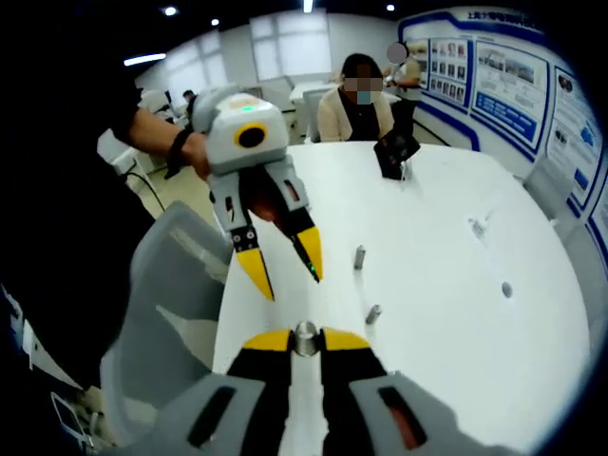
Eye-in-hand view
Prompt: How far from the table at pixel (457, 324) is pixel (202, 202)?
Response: Close to 222.3 cm.

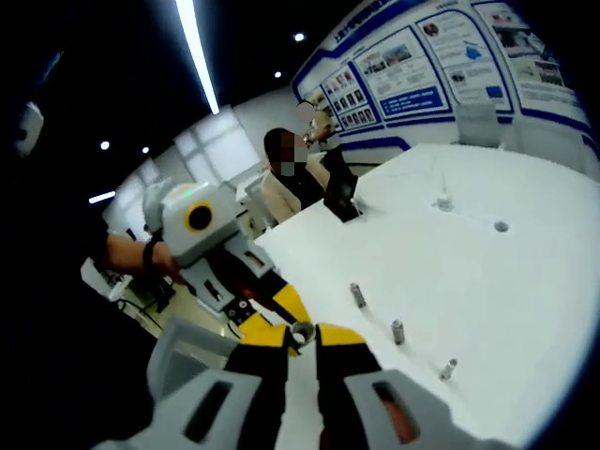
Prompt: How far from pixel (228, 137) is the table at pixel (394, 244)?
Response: Close to 461.8 cm.

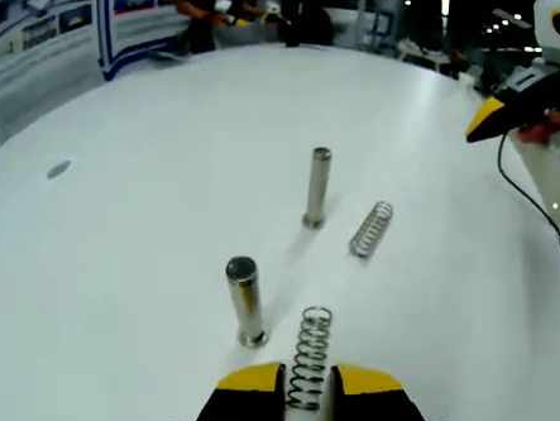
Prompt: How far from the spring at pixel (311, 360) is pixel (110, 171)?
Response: Close to 27.1 cm.

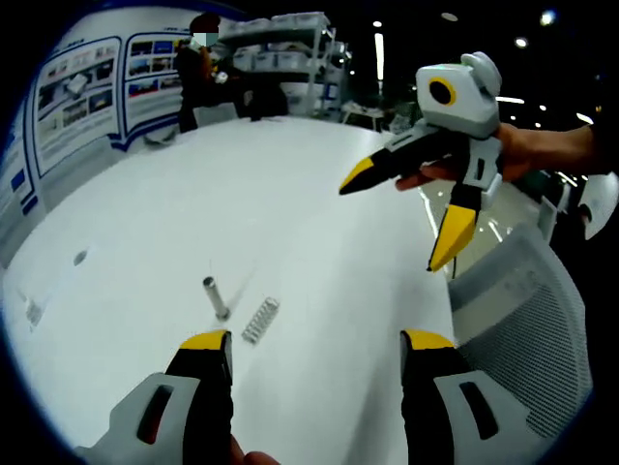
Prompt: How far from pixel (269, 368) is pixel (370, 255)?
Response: Close to 20.4 cm.

